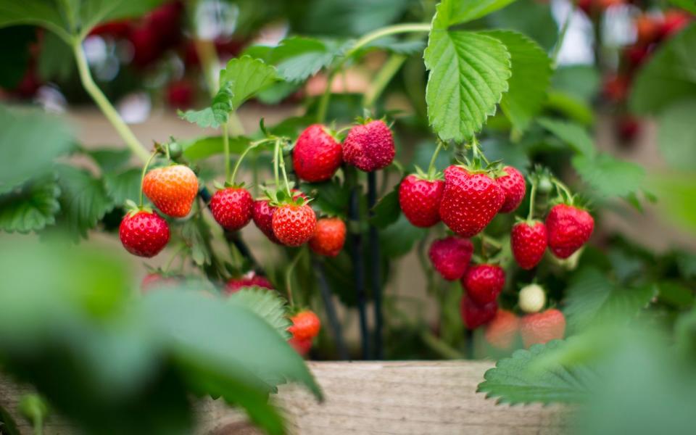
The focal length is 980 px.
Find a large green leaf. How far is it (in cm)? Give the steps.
Position in the image: (462, 80)
Endpoints: (458, 141), (468, 32)
Size in pixels = √((468 - 458)² + (141 - 32)²) = 109 px
Actual size ≈ 6.1 cm
Distance = focal length · actual size / size in pixels = 980 · 6.1 / 109 = 54.8 cm
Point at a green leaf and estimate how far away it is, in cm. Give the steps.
Position in the image: (536, 380)
Endpoints: (478, 385), (593, 379)
Size in pixels = √((593 - 478)² + (385 - 379)²) = 115 px
Actual size ≈ 5.6 cm
Distance = focal length · actual size / size in pixels = 980 · 5.6 / 115 = 47.7 cm
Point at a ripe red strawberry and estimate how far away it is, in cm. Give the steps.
Position in the image: (469, 201)
Endpoints: (467, 237), (470, 172)
Size in pixels = √((470 - 467)² + (237 - 172)²) = 65 px
Actual size ≈ 3.4 cm
Distance = focal length · actual size / size in pixels = 980 · 3.4 / 65 = 51.3 cm
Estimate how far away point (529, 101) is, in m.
0.632
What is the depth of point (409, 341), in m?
0.764
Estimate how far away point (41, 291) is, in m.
0.347
